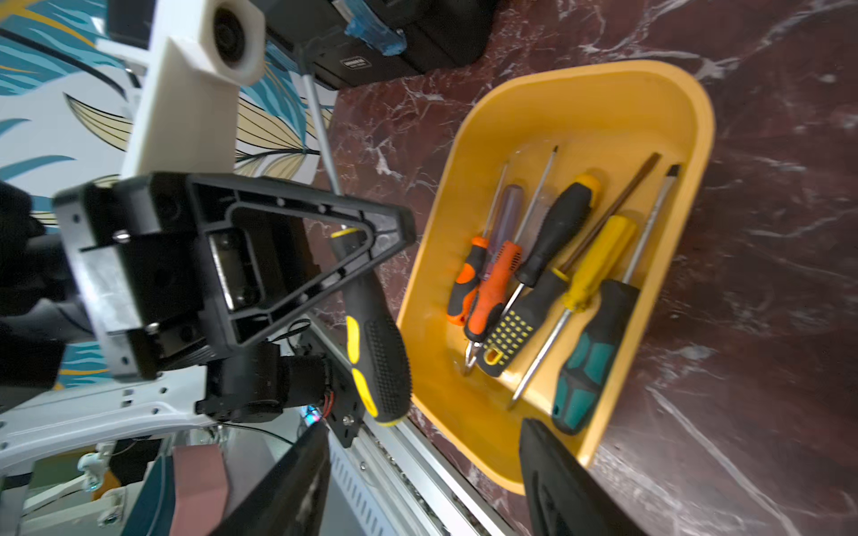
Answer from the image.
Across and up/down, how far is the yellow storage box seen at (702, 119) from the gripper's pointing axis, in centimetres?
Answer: Right: 13.3 cm, up: 8.1 cm
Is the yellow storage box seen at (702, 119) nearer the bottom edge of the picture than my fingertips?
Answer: No
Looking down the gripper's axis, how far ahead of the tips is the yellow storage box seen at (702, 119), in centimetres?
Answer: 9.6 cm
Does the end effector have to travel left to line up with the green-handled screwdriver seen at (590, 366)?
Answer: No
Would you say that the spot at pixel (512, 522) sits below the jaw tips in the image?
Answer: Yes
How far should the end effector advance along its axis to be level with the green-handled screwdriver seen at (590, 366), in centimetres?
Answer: 8.3 cm
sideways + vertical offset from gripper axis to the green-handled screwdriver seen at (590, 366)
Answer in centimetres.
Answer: Right: 10.6 cm, down: 5.2 cm
